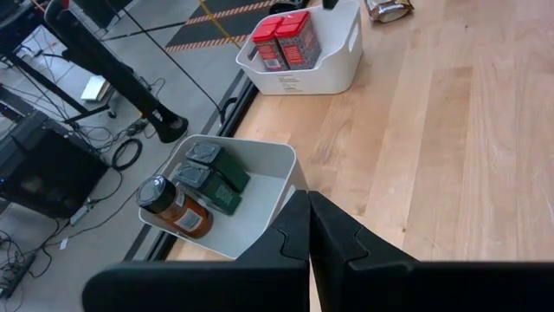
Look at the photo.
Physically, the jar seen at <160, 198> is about 11 centimeters in length.
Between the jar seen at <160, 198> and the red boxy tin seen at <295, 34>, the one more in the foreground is the jar.
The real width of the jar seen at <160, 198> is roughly 4 centimeters.
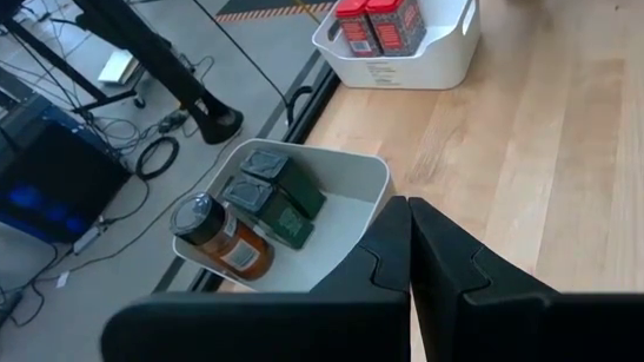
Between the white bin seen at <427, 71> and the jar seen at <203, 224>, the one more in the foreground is the jar.
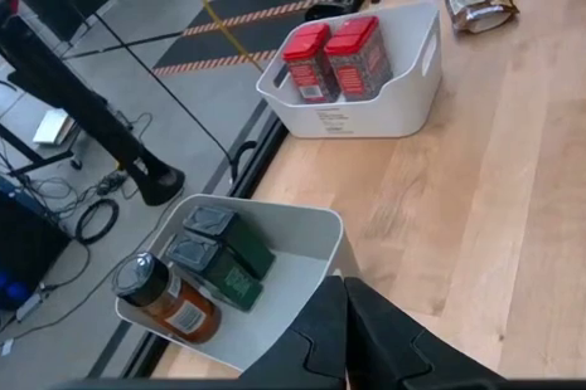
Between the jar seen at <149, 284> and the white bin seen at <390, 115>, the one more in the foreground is the jar.
